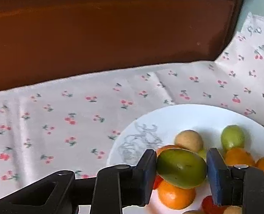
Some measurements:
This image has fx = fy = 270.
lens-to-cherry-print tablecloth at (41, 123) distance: 30 cm
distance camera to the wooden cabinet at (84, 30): 32 cm
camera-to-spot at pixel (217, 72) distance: 40 cm
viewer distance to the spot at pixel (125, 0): 31 cm
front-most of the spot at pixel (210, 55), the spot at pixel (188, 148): The spot at pixel (188, 148)
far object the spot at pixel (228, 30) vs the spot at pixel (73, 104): The spot at pixel (228, 30)
